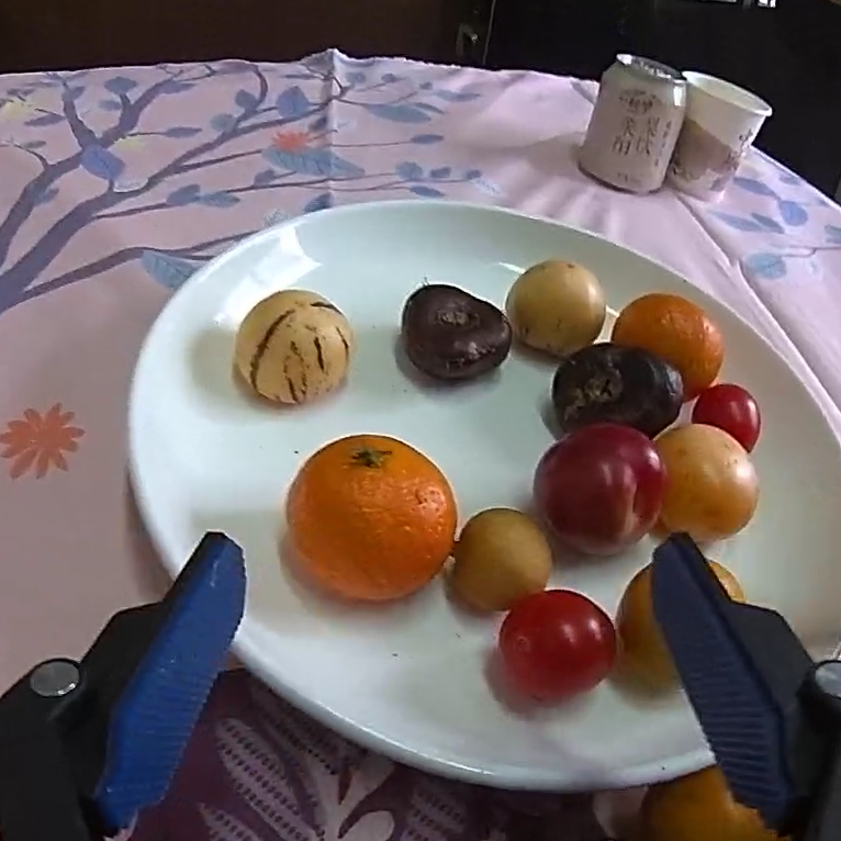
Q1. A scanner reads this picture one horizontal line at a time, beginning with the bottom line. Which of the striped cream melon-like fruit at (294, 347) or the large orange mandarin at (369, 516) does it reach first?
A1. The large orange mandarin

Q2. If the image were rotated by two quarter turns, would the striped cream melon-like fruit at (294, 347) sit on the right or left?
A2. Right

